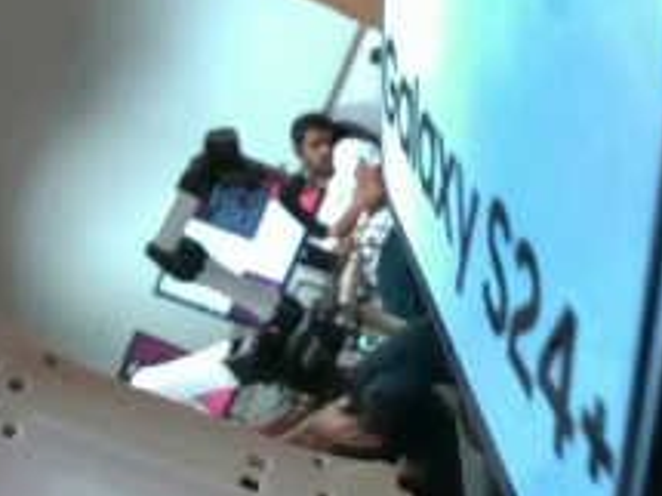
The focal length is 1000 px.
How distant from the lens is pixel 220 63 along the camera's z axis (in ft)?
14.266

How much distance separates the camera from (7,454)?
385 mm

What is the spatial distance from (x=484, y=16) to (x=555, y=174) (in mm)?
18

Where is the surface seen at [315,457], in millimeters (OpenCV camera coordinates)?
(-5, 86, 419)

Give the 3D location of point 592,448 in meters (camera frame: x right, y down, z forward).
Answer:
(0.013, 0.010, 0.047)

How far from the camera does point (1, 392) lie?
1.272ft

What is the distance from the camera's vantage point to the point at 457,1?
0.073m

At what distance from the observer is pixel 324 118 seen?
4237 millimetres

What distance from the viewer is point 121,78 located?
438.4cm

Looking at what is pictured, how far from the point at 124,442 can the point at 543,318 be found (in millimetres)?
358

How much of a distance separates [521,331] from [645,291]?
18 millimetres

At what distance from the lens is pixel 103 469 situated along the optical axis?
15.37 inches

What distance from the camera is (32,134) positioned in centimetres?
443.5

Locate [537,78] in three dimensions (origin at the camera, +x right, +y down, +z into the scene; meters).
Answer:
(0.011, -0.009, 0.055)

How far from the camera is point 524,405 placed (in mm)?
58
